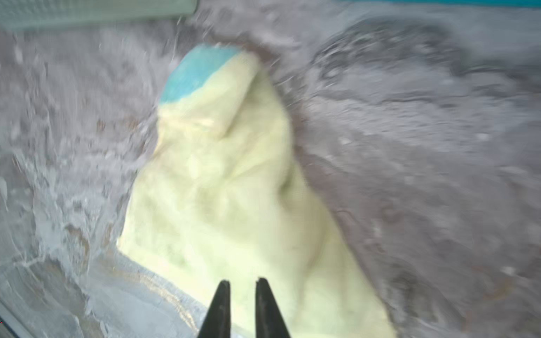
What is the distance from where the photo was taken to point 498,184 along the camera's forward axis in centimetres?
18.6

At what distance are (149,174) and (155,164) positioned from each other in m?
0.011

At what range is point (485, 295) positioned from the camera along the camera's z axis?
17.8 cm

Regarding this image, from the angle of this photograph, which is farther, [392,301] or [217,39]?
[217,39]

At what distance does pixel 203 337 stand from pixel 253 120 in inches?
5.42

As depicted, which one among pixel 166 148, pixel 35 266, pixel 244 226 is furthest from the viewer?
pixel 35 266

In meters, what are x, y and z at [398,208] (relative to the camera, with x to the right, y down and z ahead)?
(0.096, 0.027, 0.192)

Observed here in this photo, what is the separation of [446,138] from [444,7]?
0.107m

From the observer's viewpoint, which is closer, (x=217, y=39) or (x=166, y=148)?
(x=166, y=148)

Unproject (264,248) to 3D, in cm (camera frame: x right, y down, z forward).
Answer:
(-0.6, 5.4, 17.6)

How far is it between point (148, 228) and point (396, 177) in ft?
0.712

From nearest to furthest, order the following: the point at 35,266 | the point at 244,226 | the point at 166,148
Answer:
1. the point at 244,226
2. the point at 166,148
3. the point at 35,266

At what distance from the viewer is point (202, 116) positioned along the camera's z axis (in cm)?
16.8

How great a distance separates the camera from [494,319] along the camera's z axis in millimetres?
175

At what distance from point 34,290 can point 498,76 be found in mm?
463

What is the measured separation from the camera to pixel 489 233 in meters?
0.182

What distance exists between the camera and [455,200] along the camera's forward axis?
18.8 cm

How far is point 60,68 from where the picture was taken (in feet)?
0.885

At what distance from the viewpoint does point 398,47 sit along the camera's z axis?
0.211 m

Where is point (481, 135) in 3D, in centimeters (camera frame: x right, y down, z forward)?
(15.4, -2.4, 19.2)

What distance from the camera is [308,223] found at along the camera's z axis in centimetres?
17.9

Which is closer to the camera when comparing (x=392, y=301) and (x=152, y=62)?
(x=392, y=301)

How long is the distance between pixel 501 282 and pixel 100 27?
1.471ft
